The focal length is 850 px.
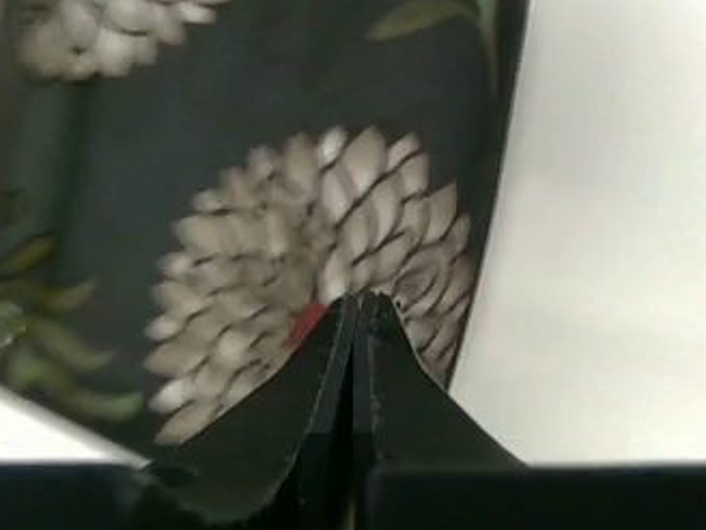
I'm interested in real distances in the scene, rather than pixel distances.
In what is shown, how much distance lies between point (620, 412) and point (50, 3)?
24.8 cm

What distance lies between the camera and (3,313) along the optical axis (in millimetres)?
328

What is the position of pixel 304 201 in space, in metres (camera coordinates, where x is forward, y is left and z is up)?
(0.276, 0.015, 0.021)

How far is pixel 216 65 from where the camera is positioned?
0.29 metres

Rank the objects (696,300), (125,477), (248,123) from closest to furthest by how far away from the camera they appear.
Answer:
(125,477)
(696,300)
(248,123)

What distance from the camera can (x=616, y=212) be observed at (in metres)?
0.26

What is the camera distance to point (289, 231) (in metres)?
0.28

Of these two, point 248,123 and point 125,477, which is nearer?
point 125,477

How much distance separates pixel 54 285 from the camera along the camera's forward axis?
0.32 meters

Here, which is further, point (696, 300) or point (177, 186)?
point (177, 186)

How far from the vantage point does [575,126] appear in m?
0.26

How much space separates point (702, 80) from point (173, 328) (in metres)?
0.19

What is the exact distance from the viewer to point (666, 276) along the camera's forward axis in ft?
0.83

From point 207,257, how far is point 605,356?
0.445 feet

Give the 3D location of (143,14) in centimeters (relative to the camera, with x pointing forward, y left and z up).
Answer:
(29.9, 7.4, 8.9)

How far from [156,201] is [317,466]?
0.24 meters

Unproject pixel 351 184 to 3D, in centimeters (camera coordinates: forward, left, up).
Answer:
(26.8, 0.0, 2.6)

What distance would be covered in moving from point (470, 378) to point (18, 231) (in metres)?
0.18

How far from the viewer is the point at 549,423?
27.1 centimetres

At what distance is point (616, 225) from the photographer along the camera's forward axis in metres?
0.26

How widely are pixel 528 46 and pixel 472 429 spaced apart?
0.20 metres

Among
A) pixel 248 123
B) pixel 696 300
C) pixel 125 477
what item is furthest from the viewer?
pixel 248 123
